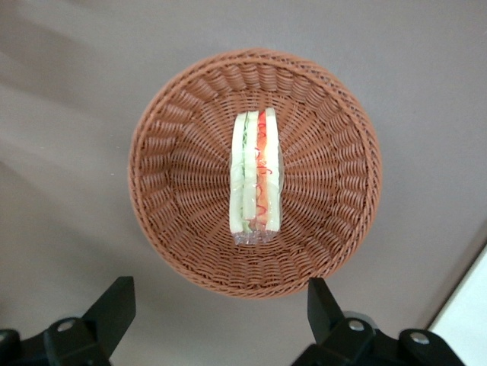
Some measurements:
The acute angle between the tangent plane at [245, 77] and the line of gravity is 28°.
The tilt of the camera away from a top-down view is 12°.
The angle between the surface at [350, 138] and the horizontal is 63°.
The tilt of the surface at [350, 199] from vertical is 26°.
